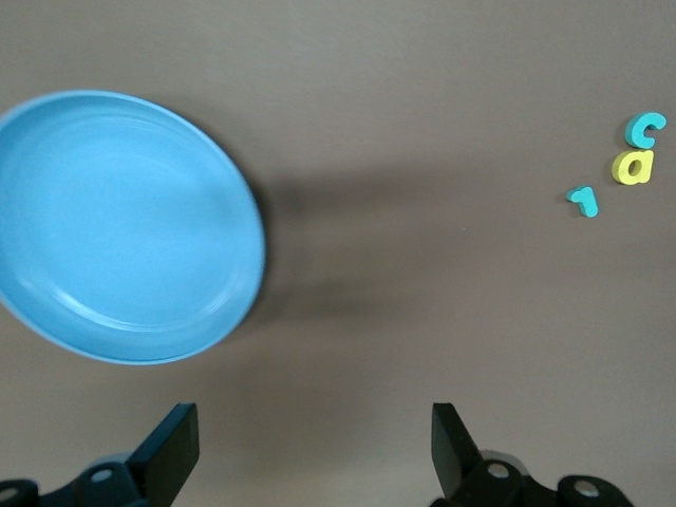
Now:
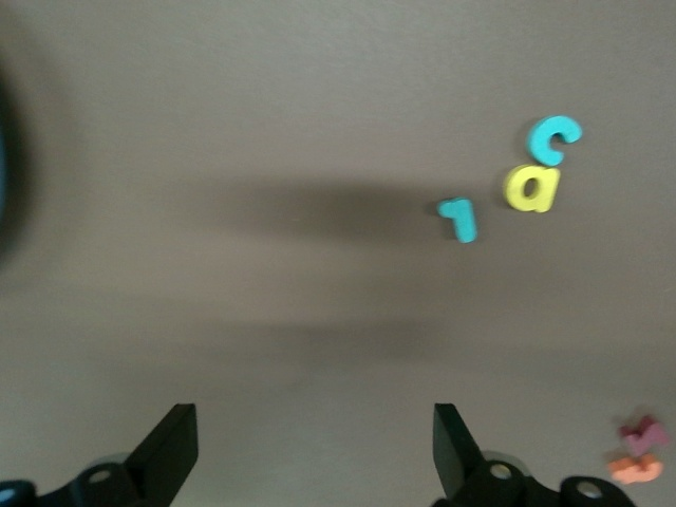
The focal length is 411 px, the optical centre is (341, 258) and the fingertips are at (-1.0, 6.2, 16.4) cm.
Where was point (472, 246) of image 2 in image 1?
[597, 218]
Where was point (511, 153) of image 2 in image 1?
[615, 145]
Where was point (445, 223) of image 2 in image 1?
[575, 206]
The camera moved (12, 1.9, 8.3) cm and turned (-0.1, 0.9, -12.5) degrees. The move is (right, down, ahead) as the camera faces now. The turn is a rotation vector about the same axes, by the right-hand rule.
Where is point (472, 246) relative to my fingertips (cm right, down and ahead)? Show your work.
In image 1: (597, 218)
Lens distortion: small
With the camera's turn undone = (597, 218) rotated by (0.1, -0.9, 12.5) degrees = (591, 273)
Parallax in x = 591 − 472 = 119 px
Pixels from centre = 591 − 341 = 250 px
Depth = (focal length × move right − pixels from centre × move ahead) ÷ parallax = (411 × 12 − 250 × 8.3) ÷ 119 = (4932 − 2075) ÷ 119 = 2857 ÷ 119 = 24.0 cm
Right of the camera = (x − centre x) × depth ÷ focal length = (472 − 341) × 24.0 ÷ 411 = 7.6 cm
Down from the camera = (y − centre y) × depth ÷ focal length = (246 − 258) × 24.0 ÷ 411 = -0.7 cm
From the fingertips = (right, down, depth) − fingertips = (7.6, -0.7, 24.0) − (-1.0, 6.2, 16.4) = (8.6, -6.9, 7.6) cm
Would closing now pinch that exact spot? no
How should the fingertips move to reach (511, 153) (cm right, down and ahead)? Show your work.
In image 1: (615, 145)
Lens distortion: small
With the camera's turn undone = (615, 145) rotated by (0.1, -0.9, 12.5) degrees = (624, 206)
Parallax in x = 624 − 511 = 113 px
Pixels from centre = 624 − 341 = 283 px
Depth = (focal length × move right − pixels from centre × move ahead) ÷ parallax = (411 × 12 − 283 × 8.3) ÷ 113 = (4932 − 2348.9) ÷ 113 = 2583.1 ÷ 113 = 22.9 cm
Right of the camera = (x − centre x) × depth ÷ focal length = (511 − 341) × 22.9 ÷ 411 = 9.5 cm
Down from the camera = (y − centre y) × depth ÷ focal length = (153 − 258) × 22.9 ÷ 411 = -5.9 cm
From the fingertips = (right, down, depth) − fingertips = (9.5, -5.9, 22.9) − (-1.0, 6.2, 16.4) = (10.5, -12.1, 6.5) cm
Would closing now pinch that exact spot? no
